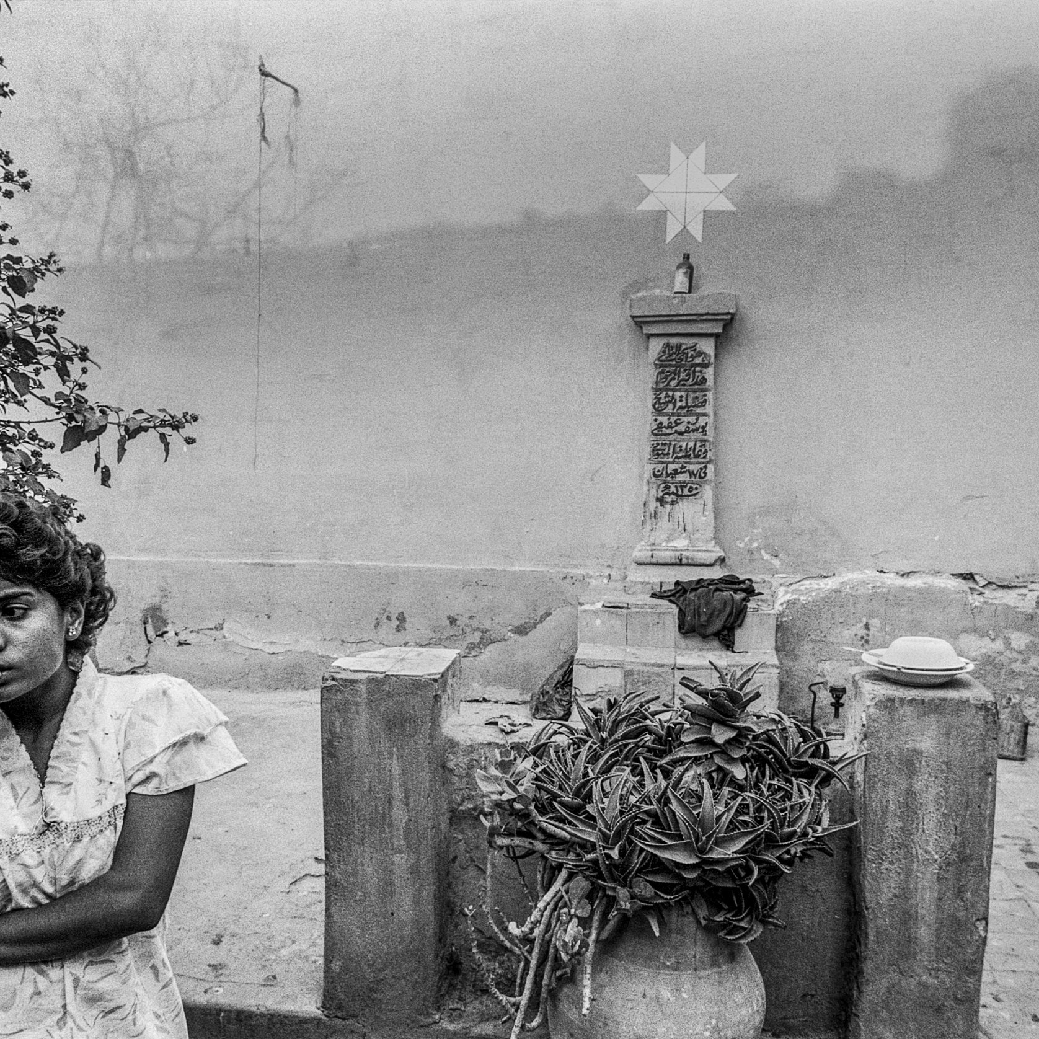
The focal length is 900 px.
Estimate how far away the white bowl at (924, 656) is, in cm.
210.4
